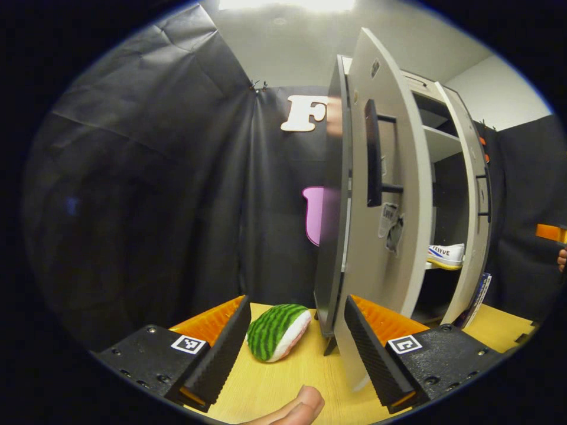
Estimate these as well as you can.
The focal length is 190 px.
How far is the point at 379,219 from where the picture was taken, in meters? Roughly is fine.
0.22 m
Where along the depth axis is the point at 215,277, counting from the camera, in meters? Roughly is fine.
0.70 m
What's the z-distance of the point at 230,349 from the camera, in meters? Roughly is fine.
0.08 m
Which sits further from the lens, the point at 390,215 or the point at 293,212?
The point at 293,212
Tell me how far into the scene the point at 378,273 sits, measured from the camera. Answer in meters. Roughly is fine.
0.19 m
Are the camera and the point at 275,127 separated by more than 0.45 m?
Yes
